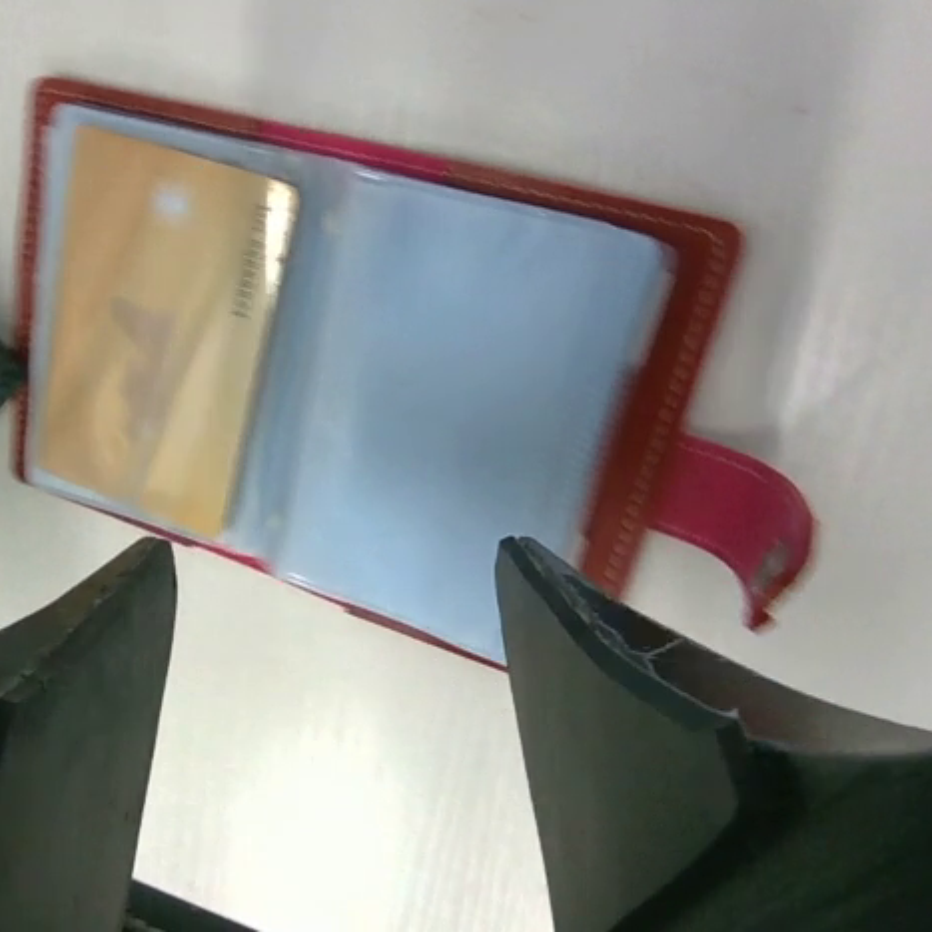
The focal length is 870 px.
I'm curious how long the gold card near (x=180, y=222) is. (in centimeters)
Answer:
8.6
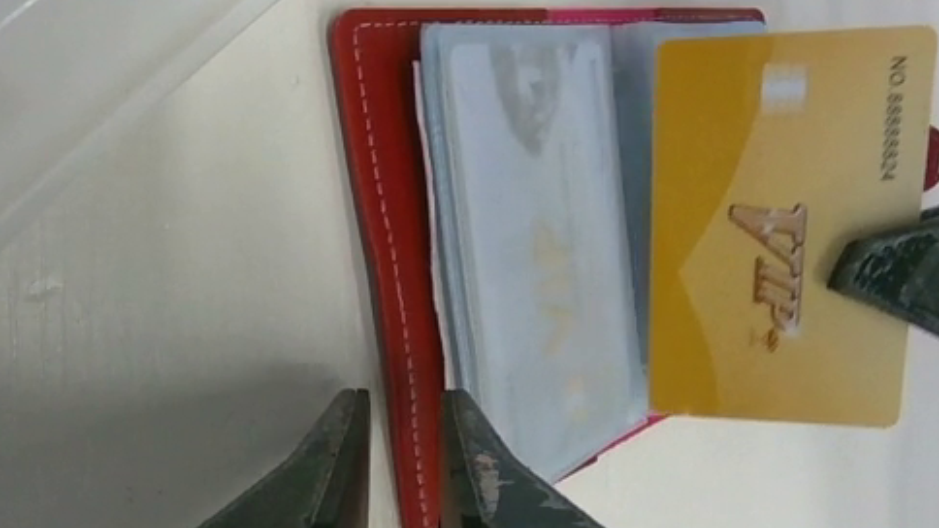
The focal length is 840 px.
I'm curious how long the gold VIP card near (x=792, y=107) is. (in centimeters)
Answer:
8.2
